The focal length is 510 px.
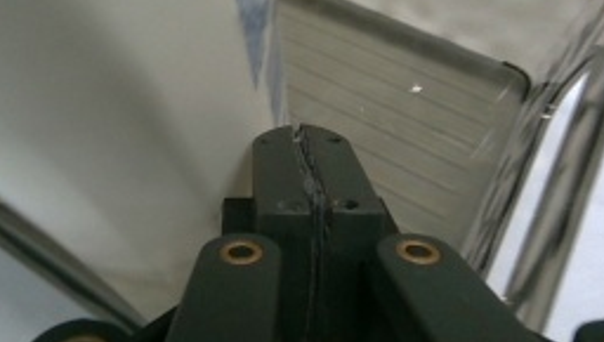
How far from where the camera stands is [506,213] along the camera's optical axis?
0.153 metres

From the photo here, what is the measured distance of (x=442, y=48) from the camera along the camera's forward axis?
0.204 meters

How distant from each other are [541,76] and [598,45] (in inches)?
2.19

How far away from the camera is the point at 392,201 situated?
17.9 cm

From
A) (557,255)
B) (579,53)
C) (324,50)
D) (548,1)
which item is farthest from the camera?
(324,50)

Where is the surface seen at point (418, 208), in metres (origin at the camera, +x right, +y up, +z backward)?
(0.039, -0.012, -0.178)

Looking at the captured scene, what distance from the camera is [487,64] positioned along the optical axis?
0.202 metres

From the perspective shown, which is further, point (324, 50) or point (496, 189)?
point (324, 50)

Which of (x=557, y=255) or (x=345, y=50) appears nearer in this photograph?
(x=557, y=255)

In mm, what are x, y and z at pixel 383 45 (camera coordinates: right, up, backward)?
(32, 50, -205)

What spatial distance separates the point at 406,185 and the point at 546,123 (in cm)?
4.7

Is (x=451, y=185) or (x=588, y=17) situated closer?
(x=588, y=17)

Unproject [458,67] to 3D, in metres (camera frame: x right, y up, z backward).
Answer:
(0.060, 0.040, -0.201)

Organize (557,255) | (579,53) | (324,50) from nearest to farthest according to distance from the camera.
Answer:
(557,255)
(579,53)
(324,50)

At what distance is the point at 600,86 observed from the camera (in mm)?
117

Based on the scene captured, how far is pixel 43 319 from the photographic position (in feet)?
0.523

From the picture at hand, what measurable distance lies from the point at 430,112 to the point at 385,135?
0.020m

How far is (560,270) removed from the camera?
0.097m

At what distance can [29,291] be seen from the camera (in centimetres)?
16.3

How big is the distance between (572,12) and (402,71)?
0.058m

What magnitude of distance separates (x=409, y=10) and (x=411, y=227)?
0.282 feet

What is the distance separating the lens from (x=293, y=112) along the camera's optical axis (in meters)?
0.192
